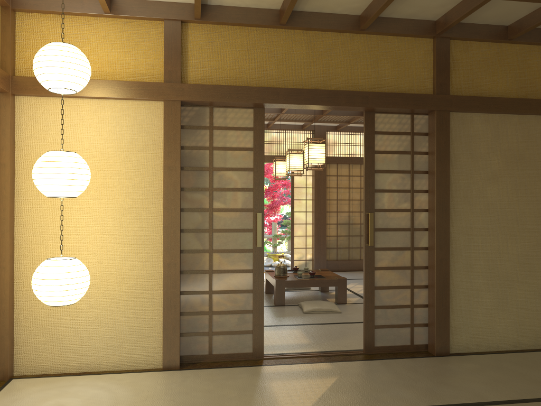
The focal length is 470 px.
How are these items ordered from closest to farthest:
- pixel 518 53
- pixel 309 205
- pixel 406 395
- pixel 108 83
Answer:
pixel 406 395, pixel 108 83, pixel 518 53, pixel 309 205

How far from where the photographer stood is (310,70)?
4128 millimetres

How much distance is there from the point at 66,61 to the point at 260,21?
1.69 meters

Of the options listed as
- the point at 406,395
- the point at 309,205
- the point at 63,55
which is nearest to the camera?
the point at 63,55

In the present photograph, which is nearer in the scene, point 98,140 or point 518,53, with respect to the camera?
point 98,140

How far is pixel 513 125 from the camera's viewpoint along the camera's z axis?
14.6ft

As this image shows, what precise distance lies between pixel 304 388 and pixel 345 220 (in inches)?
256

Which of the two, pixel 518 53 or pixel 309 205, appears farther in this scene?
pixel 309 205

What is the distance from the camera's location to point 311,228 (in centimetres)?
974

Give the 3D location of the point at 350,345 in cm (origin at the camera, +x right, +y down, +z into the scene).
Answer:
(77, 138, 451)

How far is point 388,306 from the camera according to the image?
436 cm

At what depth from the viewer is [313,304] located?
6.01 meters

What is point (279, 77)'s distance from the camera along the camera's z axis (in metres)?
4.08

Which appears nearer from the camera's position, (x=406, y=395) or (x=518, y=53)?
(x=406, y=395)

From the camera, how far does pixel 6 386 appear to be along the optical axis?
3.48 m

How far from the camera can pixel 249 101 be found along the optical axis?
3.97 m

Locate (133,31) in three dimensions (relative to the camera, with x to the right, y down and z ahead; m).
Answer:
(-1.13, -1.42, 3.89)

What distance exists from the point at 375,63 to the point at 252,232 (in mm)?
1886

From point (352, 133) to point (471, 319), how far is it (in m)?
5.98

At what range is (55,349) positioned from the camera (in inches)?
149

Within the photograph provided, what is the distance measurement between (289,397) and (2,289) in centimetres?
234

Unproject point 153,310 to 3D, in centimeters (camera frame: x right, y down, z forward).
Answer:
(-97, 89, 390)

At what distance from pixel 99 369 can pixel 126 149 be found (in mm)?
1814
